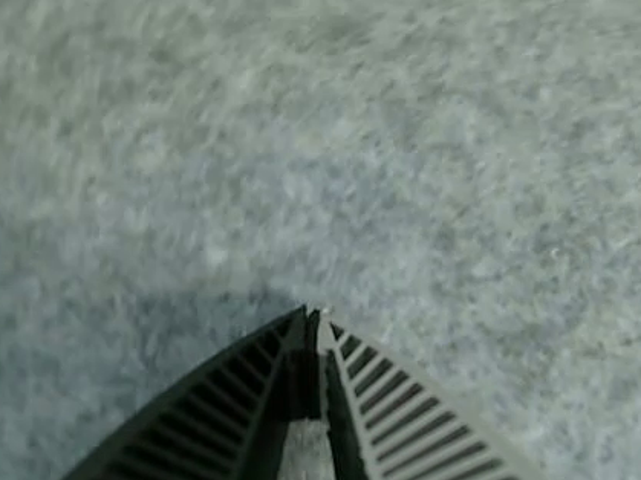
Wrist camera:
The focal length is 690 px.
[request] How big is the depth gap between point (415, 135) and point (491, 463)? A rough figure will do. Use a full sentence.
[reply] Point (415, 135) is more remote from the camera than point (491, 463) by 4 centimeters.
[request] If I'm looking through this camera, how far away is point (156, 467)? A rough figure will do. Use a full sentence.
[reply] The depth at point (156, 467) is 9 centimeters.
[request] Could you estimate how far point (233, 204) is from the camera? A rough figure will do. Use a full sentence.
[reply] The distance between the lens and point (233, 204) is 13 centimeters.
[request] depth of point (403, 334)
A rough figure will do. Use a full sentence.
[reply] The range from the camera to point (403, 334) is 13 centimeters.
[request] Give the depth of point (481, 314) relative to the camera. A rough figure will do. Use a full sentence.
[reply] The z-distance from the camera to point (481, 314) is 13 centimeters.
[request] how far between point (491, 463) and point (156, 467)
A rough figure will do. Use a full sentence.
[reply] From point (491, 463) to point (156, 467) it is 4 centimeters.
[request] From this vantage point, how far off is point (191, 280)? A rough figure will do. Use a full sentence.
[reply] The depth of point (191, 280) is 13 centimeters.
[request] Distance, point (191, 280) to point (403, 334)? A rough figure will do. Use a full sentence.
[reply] From point (191, 280) to point (403, 334) it is 4 centimeters.
